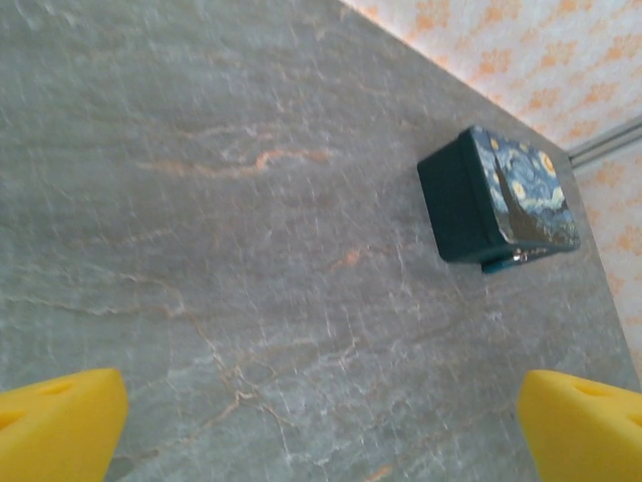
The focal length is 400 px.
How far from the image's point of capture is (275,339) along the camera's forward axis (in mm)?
280

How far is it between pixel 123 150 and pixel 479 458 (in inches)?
15.32

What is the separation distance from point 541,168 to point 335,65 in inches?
10.67

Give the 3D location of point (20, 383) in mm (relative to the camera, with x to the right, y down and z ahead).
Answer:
(-146, 70, 194)

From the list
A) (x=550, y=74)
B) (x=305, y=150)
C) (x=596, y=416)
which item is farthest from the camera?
(x=550, y=74)

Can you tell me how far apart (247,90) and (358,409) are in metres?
0.280

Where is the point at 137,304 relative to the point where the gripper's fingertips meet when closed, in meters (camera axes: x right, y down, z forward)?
(-0.108, 0.003, 0.143)

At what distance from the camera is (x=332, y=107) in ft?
1.329

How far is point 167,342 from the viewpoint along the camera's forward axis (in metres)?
0.238

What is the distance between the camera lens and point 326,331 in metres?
0.306

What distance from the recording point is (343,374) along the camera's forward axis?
0.302 meters

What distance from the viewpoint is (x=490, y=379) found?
0.400 metres

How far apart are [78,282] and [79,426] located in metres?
0.170

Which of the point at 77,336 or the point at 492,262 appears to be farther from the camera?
the point at 492,262

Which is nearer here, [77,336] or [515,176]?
[77,336]

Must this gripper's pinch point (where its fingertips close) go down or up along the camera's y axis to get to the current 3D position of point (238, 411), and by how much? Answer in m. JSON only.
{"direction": "down", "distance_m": 0.072}

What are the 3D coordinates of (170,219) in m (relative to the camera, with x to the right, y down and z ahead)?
(-0.099, -0.015, 0.266)

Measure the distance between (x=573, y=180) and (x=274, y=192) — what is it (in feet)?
2.201

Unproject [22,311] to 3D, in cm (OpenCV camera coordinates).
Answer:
(-15.3, 3.6, 20.4)

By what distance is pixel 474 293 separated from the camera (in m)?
0.434

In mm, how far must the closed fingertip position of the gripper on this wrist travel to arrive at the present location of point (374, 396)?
240

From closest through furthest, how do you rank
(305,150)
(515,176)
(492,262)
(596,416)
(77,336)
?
1. (596,416)
2. (77,336)
3. (305,150)
4. (515,176)
5. (492,262)

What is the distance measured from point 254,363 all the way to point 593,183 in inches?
32.69

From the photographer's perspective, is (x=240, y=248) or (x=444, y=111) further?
(x=444, y=111)

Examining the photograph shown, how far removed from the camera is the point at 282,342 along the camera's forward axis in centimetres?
28.2

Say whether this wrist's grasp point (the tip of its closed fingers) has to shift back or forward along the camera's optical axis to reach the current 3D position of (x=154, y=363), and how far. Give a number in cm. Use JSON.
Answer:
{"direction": "forward", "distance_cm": 13.7}

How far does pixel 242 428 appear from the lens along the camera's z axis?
0.808ft
